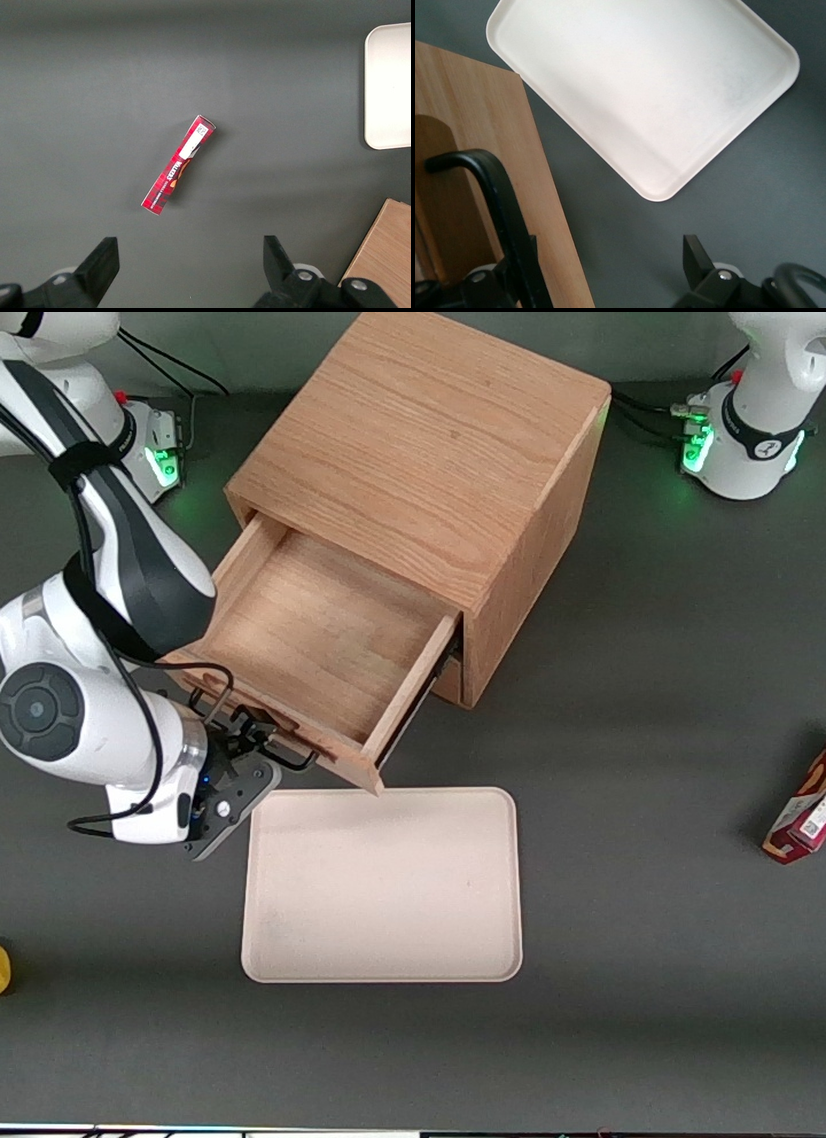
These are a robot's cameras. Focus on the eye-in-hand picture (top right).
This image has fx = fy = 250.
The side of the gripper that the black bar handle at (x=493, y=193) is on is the left.
